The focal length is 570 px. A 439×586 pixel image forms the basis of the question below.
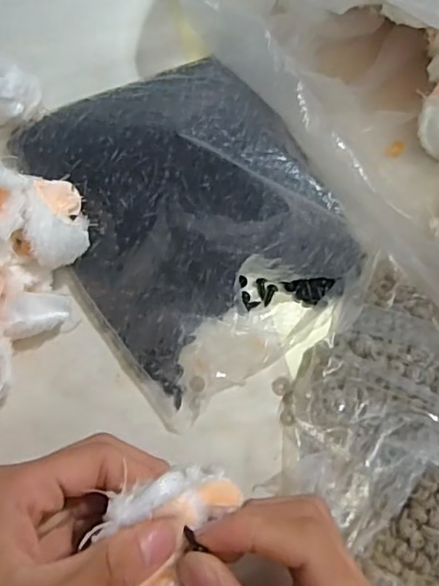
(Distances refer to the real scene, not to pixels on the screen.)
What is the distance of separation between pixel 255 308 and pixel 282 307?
1.9 centimetres

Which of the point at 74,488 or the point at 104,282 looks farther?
the point at 104,282

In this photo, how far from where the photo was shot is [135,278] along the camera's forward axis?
0.353m

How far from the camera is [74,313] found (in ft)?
1.182

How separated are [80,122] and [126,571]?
278 millimetres

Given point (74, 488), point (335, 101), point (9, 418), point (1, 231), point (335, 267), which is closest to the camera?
point (74, 488)

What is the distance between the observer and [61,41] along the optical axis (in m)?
0.469

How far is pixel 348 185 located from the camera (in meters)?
0.377

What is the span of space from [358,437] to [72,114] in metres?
0.282

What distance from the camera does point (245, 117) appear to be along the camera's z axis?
15.28 inches

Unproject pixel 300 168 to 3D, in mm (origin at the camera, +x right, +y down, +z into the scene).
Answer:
(55, -85, 383)

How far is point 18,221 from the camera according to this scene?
31.9cm

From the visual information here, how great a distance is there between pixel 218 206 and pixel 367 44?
0.772 feet

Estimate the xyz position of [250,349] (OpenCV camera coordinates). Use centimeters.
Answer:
(1.8, 3.4, 36.4)

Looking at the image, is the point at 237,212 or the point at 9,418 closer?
the point at 9,418

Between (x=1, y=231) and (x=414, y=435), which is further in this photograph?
(x=414, y=435)

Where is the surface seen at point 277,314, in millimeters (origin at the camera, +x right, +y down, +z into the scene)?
(37, 12, 379)

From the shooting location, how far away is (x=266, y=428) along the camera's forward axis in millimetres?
347

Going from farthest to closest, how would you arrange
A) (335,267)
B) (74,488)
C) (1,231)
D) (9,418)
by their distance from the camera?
(335,267), (9,418), (1,231), (74,488)

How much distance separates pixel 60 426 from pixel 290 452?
0.132 meters

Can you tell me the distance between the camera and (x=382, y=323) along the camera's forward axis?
369 millimetres

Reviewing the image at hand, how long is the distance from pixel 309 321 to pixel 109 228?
143 mm

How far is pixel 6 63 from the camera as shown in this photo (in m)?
0.397
